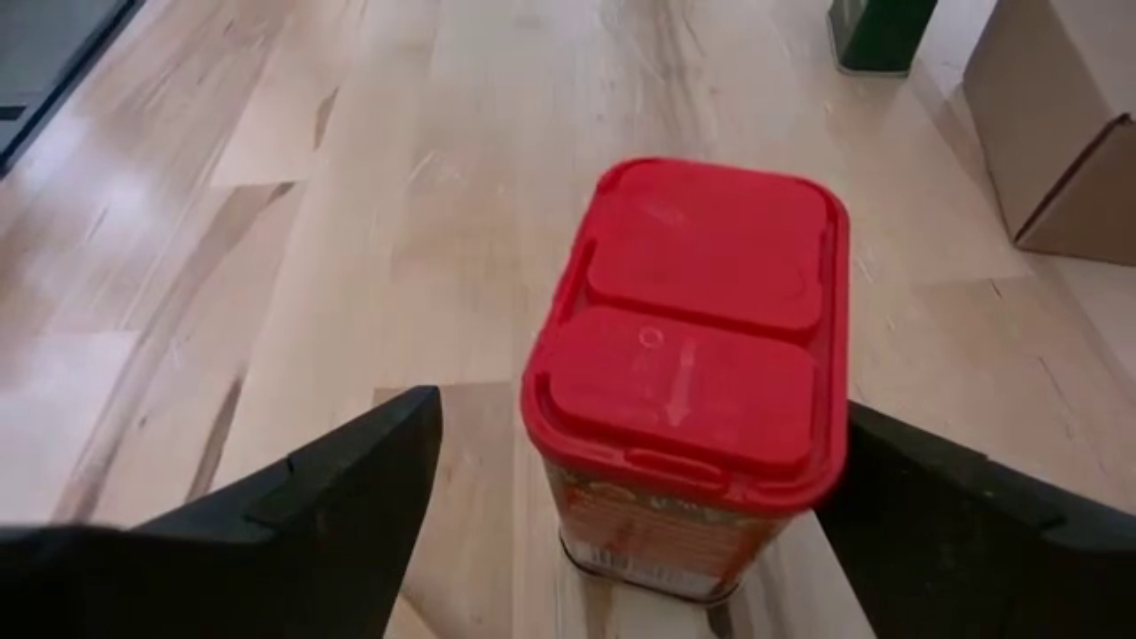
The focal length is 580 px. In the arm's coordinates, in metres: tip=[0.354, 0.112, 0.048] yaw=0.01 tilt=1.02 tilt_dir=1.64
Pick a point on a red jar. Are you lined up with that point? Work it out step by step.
Red jar: at (686, 362)
Where the gripper would land if lowered vertically: (624, 420)
Error right in the picture ≈ 0.009 m
Error up in the picture ≈ -0.008 m (measured in the arm's xy plane; from this camera angle, the point appears above the landing spot)
Picture right, in the arm's axes = (cos(yaw), sin(yaw)) = (cos(0.01), sin(0.01)) = (1.000, 0.010)
Picture up, in the arm's axes = (-sin(yaw), cos(yaw)) = (-0.010, 1.000)
Move = error right * picture right + error up * picture up = 0.009 * (1.000, 0.010) + (-0.008) * (-0.010, 1.000) = (0.009, -0.008) m
New position = tip + move = (0.354, 0.112) + (0.009, -0.008) = (0.363, 0.104) m
Length of the move = sqrt(0.009^2 + (-0.008)^2) = 0.012 m
Lined up (within 0.02 m)? 0.012 < 0.02, so yes
